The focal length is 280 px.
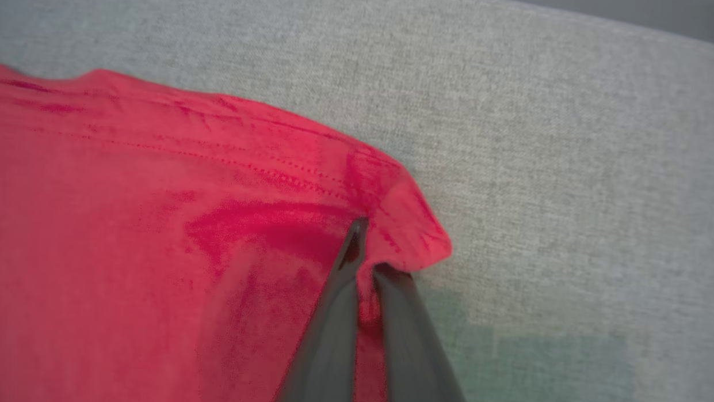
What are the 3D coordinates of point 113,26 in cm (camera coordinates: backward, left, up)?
(-11.1, 10.1, 7.2)

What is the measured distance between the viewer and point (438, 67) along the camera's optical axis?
0.340 ft

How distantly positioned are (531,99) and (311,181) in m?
0.084

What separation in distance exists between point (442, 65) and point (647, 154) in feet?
0.253

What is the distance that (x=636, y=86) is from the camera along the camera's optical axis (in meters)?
0.098

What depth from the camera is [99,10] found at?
11.2 cm

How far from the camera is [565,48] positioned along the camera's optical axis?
0.102 meters

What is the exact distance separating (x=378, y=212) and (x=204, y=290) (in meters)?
0.067

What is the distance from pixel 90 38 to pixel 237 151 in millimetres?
84

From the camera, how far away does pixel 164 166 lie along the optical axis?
0.342 feet

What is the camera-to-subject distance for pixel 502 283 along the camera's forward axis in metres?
0.090

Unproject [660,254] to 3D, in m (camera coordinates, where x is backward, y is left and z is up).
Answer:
(-0.088, -0.100, -0.018)

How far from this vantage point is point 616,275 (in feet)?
0.289

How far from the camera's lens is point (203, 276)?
100 millimetres

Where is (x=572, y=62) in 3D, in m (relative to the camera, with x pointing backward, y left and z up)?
(-0.101, -0.080, 0.051)

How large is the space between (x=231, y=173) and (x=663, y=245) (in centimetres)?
15.0

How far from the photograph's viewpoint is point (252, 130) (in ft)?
0.340

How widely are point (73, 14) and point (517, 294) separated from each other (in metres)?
0.206
